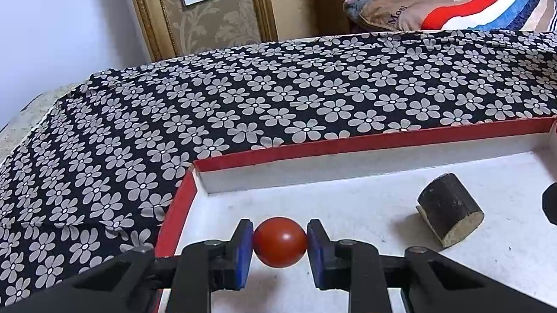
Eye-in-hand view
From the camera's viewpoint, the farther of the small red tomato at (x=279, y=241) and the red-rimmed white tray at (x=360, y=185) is the red-rimmed white tray.
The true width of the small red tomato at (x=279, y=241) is 2.3 centimetres.
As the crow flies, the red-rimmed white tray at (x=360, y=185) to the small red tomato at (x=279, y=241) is 12.1 centimetres.
